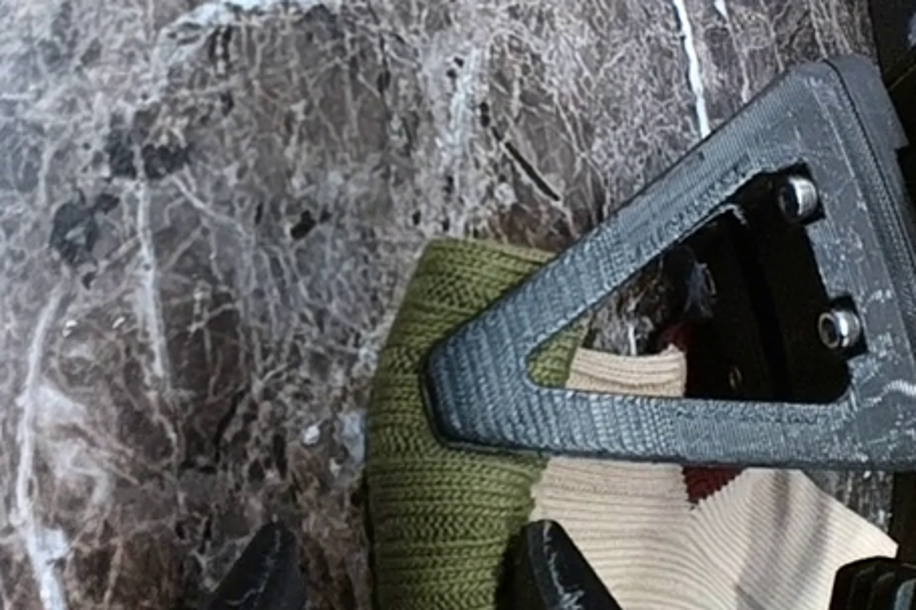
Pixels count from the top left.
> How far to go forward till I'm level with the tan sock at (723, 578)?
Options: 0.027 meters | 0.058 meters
0.027 meters
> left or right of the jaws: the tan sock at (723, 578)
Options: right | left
right
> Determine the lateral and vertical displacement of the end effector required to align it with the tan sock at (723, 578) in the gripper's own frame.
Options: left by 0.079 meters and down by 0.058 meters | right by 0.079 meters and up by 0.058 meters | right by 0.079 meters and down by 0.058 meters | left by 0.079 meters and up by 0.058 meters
right by 0.079 meters and down by 0.058 meters
